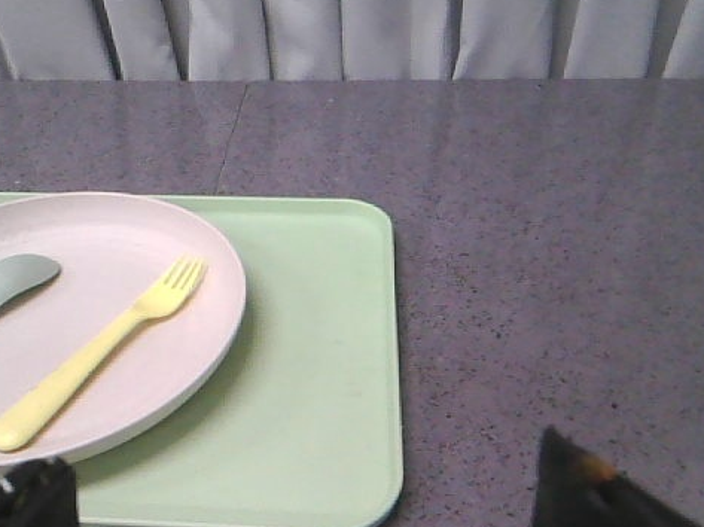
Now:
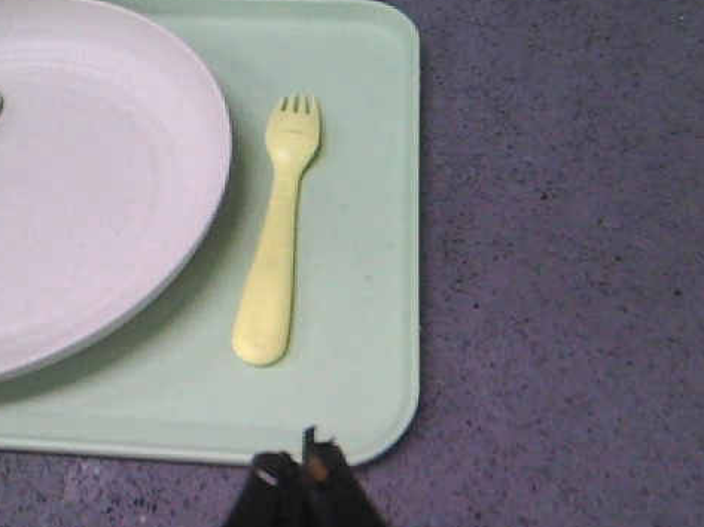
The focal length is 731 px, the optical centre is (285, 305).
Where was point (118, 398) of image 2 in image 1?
[148, 489]
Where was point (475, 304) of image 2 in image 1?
[447, 415]
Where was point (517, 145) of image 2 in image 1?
[475, 300]
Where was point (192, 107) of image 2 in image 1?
[213, 270]
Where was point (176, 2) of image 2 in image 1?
[200, 201]
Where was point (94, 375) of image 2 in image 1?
[128, 472]
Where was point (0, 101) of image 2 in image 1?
[59, 268]
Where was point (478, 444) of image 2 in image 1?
[456, 523]
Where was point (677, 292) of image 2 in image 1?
[614, 405]
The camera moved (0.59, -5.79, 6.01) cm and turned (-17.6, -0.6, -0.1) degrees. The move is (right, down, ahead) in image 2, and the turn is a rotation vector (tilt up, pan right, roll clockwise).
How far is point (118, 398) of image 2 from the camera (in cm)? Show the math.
In image 1: (148, 489)
Lens distortion: small
Corrected for the turn = (148, 489) rotated by (17.6, 0.6, 0.1) degrees = (160, 260)
Shift in y = 260 - 398 = -138 px
Pixels from centre = 260 - 305 = -45 px
Depth = (focal length * move down - pixels from centre * move ahead) / shift = (731 * (-5.79) - (-45) * 6.01) / (-138) = (-4232.49 - (-270.45)) / (-138) = -3962.04 / (-138) = 28.7 cm
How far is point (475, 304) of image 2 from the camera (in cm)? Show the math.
In image 1: (447, 415)
Lens distortion: small
Corrected for the turn = (447, 415) rotated by (17.6, 0.6, 0.1) degrees = (455, 189)
Shift in y = 189 - 304 = -115 px
Pixels from centre = 189 - 305 = -116 px
Depth = (focal length * move down - pixels from centre * move ahead) / shift = (731 * (-5.79) - (-116) * 6.01) / (-115) = (-4232.49 - (-697.16)) / (-115) = -3535.33 / (-115) = 30.7 cm
